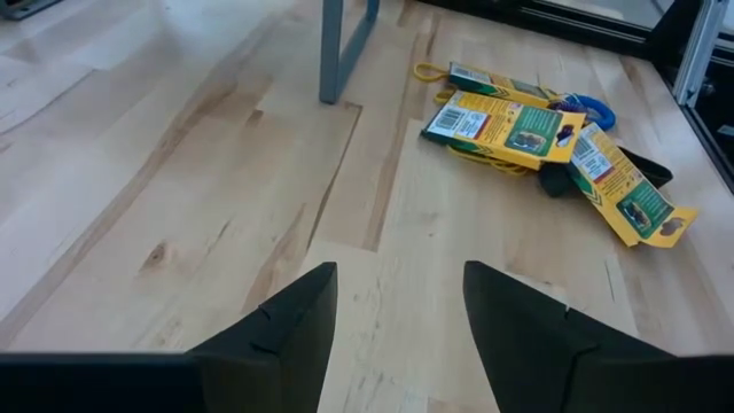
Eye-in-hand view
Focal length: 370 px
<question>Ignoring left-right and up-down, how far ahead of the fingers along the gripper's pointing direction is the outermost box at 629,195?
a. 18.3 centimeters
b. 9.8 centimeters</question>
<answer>a</answer>
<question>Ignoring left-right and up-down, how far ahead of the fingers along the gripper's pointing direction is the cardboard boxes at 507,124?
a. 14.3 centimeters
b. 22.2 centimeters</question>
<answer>b</answer>
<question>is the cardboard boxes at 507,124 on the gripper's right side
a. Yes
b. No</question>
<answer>a</answer>
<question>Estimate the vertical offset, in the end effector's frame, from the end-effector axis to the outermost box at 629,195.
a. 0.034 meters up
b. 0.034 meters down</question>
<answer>b</answer>
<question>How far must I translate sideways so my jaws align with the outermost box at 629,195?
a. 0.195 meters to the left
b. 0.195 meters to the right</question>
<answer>b</answer>
